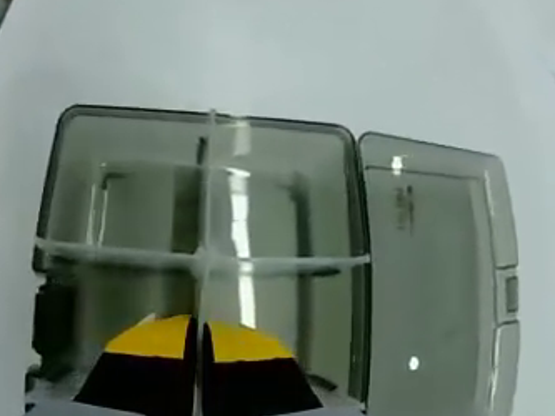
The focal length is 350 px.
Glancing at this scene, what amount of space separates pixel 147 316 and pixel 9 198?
88mm

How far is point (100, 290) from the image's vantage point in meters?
0.14

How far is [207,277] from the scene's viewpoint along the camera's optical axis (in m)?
0.15

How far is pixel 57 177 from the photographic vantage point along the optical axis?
0.10 m

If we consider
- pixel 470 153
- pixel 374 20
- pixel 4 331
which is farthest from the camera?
pixel 374 20

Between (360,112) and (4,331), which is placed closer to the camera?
(4,331)

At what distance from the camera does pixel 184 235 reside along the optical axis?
155 mm

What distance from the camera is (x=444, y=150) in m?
0.17

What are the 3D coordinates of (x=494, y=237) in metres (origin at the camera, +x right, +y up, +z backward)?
(0.126, -0.020, -0.175)

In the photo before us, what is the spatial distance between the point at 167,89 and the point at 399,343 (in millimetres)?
169

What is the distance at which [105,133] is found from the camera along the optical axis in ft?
0.40

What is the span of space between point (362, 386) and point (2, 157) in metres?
0.19

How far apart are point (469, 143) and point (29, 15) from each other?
1.026 ft

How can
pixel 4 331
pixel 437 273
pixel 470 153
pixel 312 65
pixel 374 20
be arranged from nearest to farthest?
1. pixel 4 331
2. pixel 437 273
3. pixel 470 153
4. pixel 312 65
5. pixel 374 20

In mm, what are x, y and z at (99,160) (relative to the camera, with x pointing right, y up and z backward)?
(-80, 21, -144)

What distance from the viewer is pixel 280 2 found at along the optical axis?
211 mm

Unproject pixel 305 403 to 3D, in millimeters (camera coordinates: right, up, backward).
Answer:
(8, -43, -69)

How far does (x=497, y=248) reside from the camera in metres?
0.17

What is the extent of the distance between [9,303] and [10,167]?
0.07m

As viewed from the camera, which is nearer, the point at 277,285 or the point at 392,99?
the point at 277,285

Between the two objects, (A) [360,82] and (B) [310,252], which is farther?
(A) [360,82]

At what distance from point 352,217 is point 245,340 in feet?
0.23

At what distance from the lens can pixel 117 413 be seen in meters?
0.06
